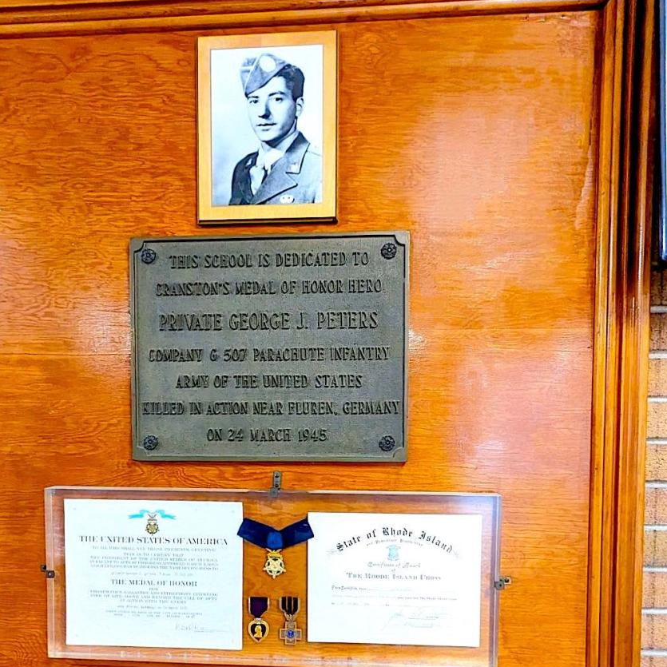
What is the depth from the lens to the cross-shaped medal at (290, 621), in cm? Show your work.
Edges: (290, 596), (290, 645)
True size across the view: about 11.4 cm
Apparent size = 645 - 596 = 49 px
Focal length: about 530 px
Depth = focal length * true size / apparent size = 530 * 11.4 / 49 = 123.3 cm
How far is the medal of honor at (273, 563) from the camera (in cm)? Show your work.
Edges: (273, 550), (273, 579)
True size across the view: about 6.6 cm
Apparent size = 579 - 550 = 29 px
Depth = focal length * true size / apparent size = 530 * 6.6 / 29 = 120.6 cm
